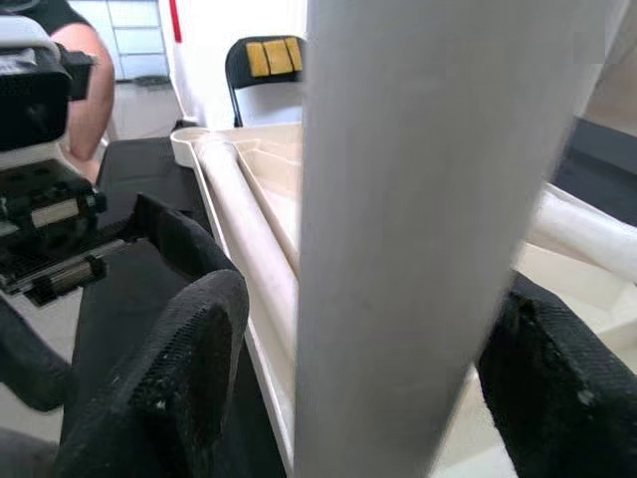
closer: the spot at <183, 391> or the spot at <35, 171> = The spot at <183, 391>
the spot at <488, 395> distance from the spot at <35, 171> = 185 mm
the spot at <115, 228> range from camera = 206 mm
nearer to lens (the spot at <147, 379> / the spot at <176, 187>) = The spot at <147, 379>
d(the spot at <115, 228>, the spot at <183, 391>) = 168 mm
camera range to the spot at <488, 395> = 78 mm
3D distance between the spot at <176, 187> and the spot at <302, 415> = 427 mm
